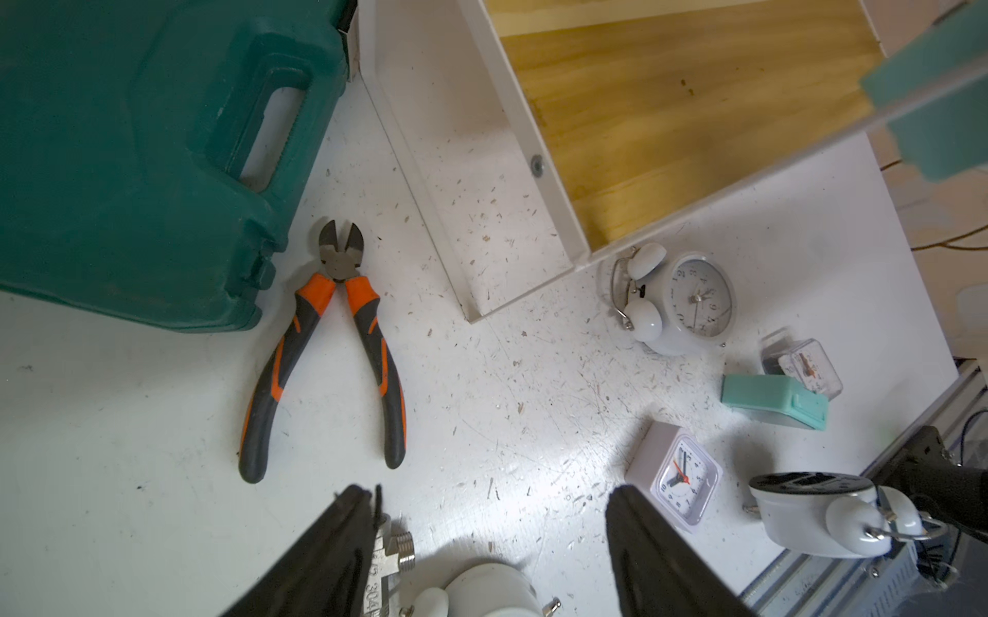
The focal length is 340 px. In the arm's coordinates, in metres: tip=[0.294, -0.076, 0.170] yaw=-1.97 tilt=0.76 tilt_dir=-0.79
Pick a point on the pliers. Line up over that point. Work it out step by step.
Pliers: at (341, 262)
Spot straight below the gripper: (414, 435)
Gap right in the picture ≈ -0.055 m
Gap up in the picture ≈ 0.106 m
Picture right, in the arm's axes = (cos(yaw), sin(yaw)) = (cos(-1.97), sin(-1.97)) = (-0.389, -0.921)
Picture up, in the arm's axes = (-sin(yaw), cos(yaw)) = (0.921, -0.389)
Move = gap right × picture right + gap up × picture up = -0.055 × (-0.389, -0.921) + 0.106 × (0.921, -0.389) = (0.119, 0.009) m
Goal = tip + move = (0.294, -0.076) + (0.119, 0.009) = (0.413, -0.067) m
Distance to move = √(0.119² + 0.009²) = 0.119 m
Already lined up (within 0.02 m)? 0.119 ≥ 0.02, so no
